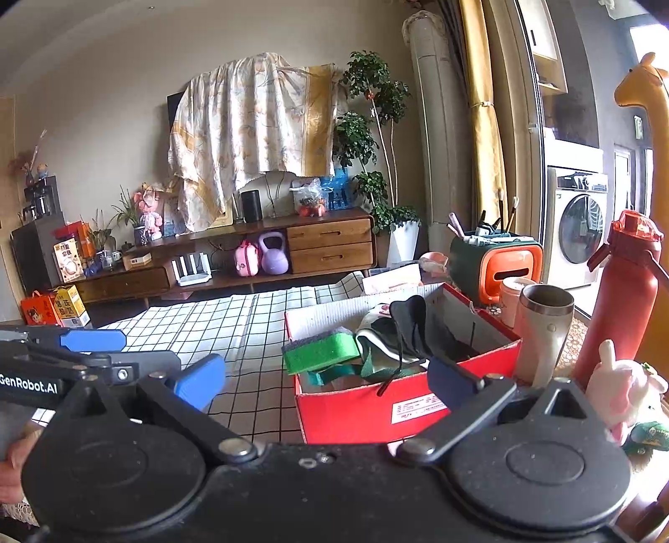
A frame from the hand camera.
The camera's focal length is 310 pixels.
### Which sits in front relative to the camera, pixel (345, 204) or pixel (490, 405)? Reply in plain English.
Pretty sure it's pixel (490, 405).

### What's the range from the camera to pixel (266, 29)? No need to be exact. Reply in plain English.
1.5 m or so.

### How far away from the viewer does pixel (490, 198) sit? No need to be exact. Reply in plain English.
I'd say 1.5 m.

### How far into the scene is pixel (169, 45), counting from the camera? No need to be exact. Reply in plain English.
Depth: 1.5 m.

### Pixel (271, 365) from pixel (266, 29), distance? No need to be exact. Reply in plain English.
About 2.1 m apart.

